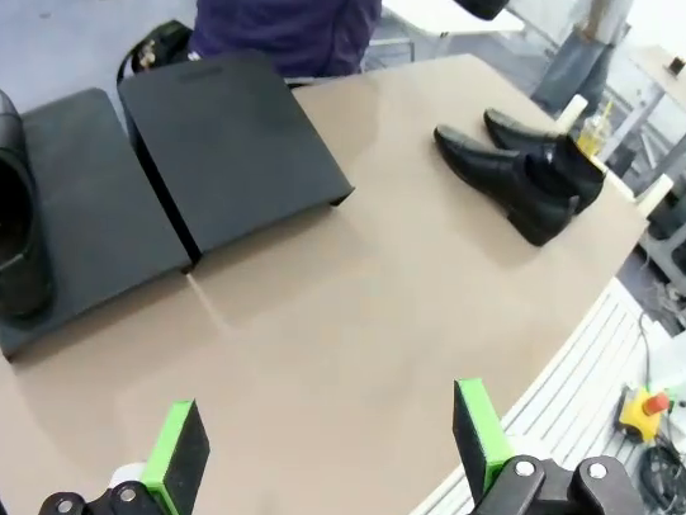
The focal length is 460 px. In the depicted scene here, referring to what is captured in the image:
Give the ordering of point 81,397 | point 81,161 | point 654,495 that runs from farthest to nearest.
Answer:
1. point 654,495
2. point 81,161
3. point 81,397

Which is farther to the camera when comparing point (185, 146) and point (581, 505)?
point (185, 146)

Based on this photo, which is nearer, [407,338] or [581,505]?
[581,505]

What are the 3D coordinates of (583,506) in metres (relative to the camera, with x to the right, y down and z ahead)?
(0.053, 0.053, 0.080)

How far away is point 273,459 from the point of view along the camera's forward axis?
1.377 feet

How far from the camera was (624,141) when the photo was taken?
2309 mm

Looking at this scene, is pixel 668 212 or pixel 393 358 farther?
pixel 668 212

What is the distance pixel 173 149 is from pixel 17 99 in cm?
191.7

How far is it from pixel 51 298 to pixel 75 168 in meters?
0.145

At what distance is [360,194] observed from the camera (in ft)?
2.145

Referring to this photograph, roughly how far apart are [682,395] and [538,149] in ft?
1.875

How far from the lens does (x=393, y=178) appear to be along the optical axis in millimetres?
694

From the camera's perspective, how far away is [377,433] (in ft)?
1.527

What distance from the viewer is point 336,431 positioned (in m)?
0.455

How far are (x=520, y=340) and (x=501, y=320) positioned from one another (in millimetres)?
39

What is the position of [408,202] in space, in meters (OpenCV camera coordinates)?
(0.098, -0.082, 0.676)

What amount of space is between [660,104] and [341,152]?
143.51 inches

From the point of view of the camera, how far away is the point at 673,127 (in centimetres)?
295.8

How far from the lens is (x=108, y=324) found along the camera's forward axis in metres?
0.443

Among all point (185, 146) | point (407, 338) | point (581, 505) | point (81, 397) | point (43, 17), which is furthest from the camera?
point (43, 17)

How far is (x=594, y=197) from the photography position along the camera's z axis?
0.753 meters

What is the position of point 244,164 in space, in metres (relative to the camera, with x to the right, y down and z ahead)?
(-0.113, -0.108, 0.515)

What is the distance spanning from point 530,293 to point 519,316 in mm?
54
